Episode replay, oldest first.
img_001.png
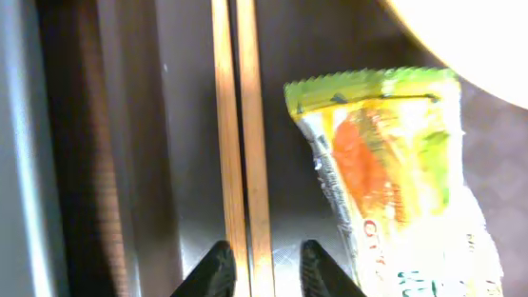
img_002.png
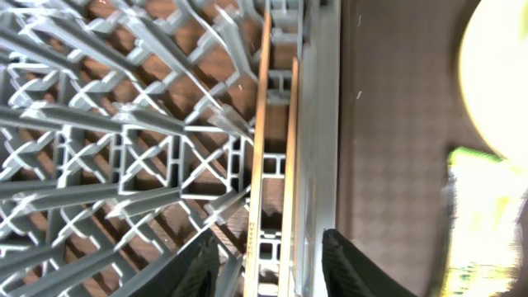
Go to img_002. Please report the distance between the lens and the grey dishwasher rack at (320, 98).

The distance between the lens and the grey dishwasher rack at (320, 98) is 13.0 cm.

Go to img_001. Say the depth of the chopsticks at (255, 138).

The camera is separated from the chopsticks at (255, 138) by 11.2 cm.

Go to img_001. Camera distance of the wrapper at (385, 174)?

The photo places the wrapper at (385, 174) at a depth of 10.5 cm.

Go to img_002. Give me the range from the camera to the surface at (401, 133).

The distance from the camera to the surface at (401, 133) is 22.0 cm.

